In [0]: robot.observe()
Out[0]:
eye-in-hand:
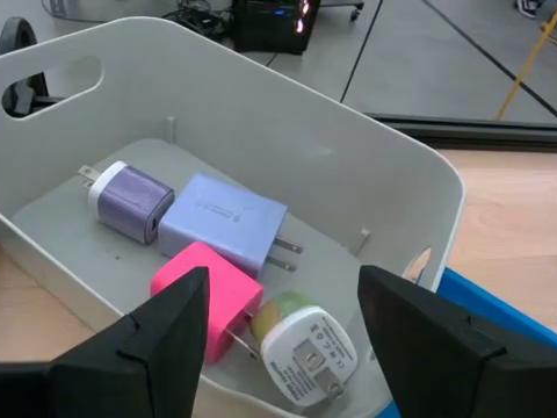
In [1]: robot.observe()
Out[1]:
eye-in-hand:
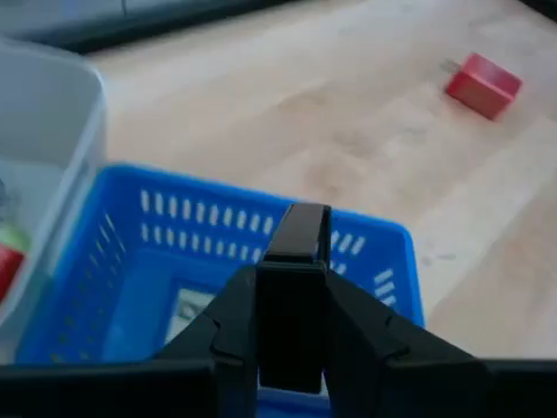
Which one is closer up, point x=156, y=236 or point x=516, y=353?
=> Point x=156, y=236.
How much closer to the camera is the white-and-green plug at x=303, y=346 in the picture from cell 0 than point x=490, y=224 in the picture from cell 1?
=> 0.162m.
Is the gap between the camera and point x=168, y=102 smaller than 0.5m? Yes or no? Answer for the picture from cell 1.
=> Yes.
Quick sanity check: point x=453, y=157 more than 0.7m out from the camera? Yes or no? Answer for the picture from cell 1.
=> No.
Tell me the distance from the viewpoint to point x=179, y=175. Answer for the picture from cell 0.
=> 0.241m.
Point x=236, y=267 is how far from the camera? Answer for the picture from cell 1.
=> 0.218m.
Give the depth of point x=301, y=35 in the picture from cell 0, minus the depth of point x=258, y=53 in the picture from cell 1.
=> 1.941m.
